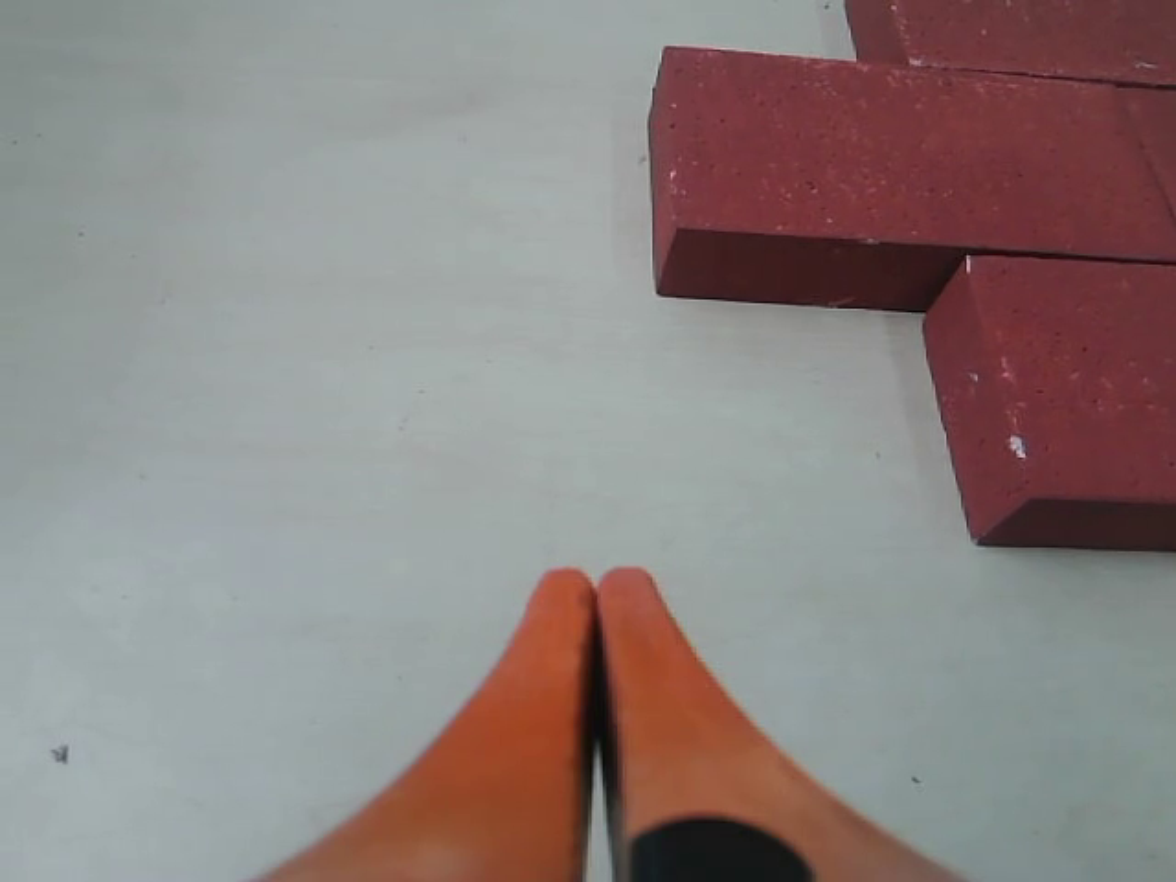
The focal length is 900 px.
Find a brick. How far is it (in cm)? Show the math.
Pixel: (1051, 353)
Endpoints: (1050, 261), (1050, 544)
Size in the image = 544 - 261 = 283 px
True size ≈ 12.4 cm
Depth = focal length × true size / size in the image = 900 × 12.4 / 283 = 39.4 cm
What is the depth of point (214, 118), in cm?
46.0
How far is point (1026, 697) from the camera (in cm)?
35.2
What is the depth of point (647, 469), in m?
0.385
